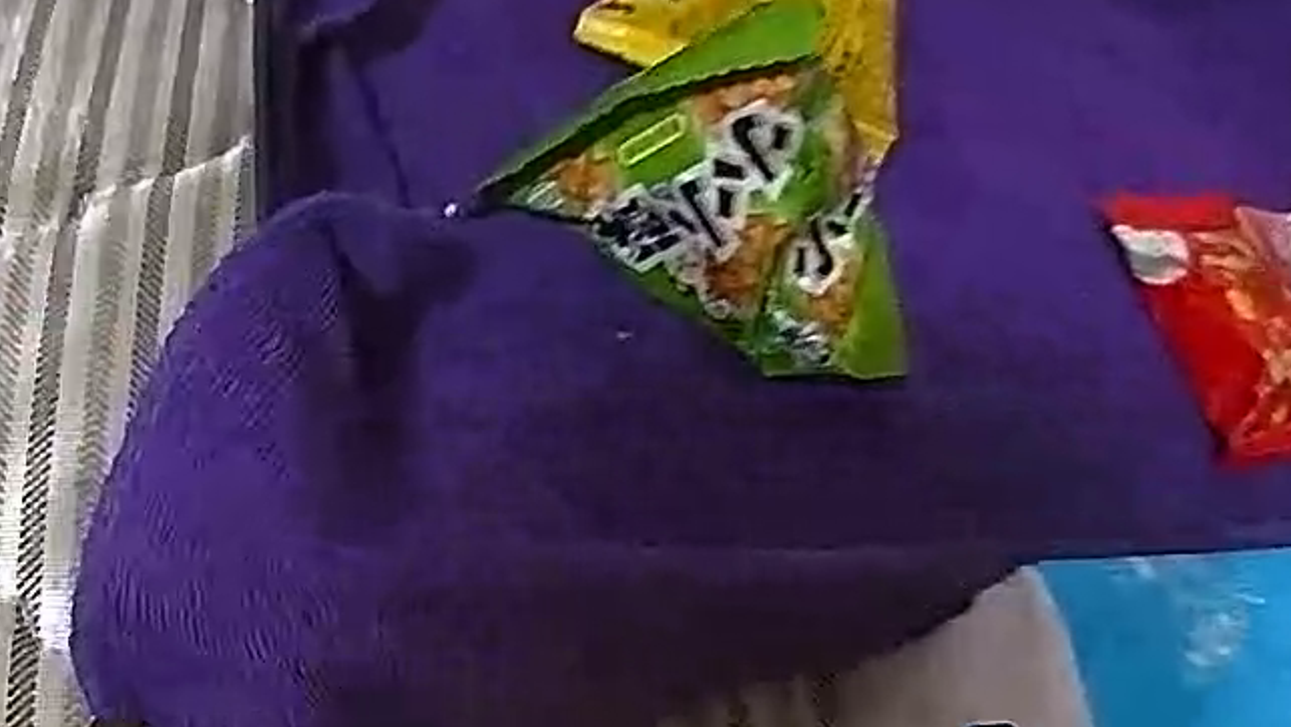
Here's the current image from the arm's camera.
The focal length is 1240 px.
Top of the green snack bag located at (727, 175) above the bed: 6.0 centimeters.
